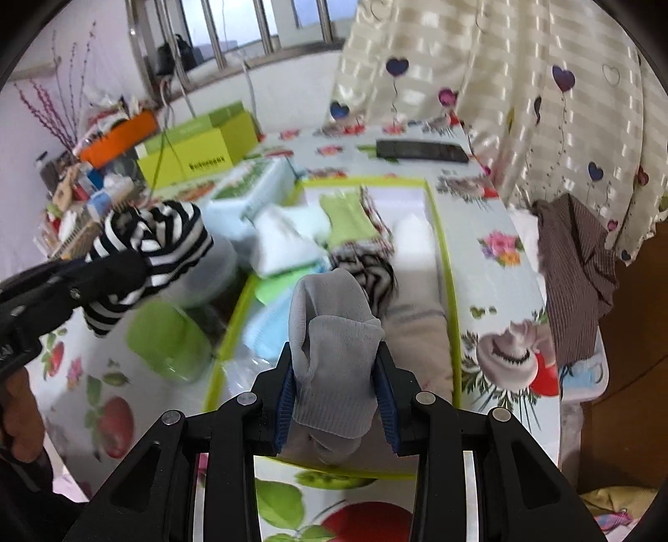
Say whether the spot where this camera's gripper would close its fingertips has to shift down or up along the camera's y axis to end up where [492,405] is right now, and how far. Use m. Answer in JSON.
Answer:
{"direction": "down", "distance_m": 0.049}

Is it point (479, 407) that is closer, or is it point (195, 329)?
point (479, 407)

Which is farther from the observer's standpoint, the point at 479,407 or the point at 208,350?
the point at 208,350

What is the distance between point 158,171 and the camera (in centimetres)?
45.7

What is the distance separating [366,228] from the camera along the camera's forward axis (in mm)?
203

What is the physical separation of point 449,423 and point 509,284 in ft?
0.624

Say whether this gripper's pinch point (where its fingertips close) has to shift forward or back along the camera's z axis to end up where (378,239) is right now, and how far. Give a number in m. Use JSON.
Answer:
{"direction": "forward", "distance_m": 0.067}

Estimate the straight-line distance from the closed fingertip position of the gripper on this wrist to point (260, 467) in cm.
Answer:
10.2

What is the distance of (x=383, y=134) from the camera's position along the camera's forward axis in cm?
47.5

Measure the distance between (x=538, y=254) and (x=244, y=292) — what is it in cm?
52.1

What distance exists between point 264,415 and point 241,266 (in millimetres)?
149

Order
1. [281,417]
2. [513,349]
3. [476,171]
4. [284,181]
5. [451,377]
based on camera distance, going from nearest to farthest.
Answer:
1. [281,417]
2. [451,377]
3. [513,349]
4. [284,181]
5. [476,171]

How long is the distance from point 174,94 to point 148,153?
0.257m

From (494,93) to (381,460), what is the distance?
0.616 m

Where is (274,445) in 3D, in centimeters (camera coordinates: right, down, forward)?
(-1.8, 5.0, 6.6)

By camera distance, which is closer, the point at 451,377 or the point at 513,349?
the point at 451,377

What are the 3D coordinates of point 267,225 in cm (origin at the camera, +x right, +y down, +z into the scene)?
(-5.1, -4.6, 19.4)

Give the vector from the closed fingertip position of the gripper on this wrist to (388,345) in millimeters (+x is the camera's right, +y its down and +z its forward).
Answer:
(29, -2, 7)

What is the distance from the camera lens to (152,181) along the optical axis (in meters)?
0.479

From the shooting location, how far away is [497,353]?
163 millimetres

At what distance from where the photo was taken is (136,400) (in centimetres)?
17.3

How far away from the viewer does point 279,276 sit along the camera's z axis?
208 mm

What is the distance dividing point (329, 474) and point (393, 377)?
100 millimetres

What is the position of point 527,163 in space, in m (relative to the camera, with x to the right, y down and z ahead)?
(0.459, -0.284, 0.426)

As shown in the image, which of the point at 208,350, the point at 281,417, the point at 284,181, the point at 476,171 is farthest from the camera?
the point at 476,171

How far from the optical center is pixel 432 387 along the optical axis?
0.117m

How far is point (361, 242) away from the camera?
0.193m
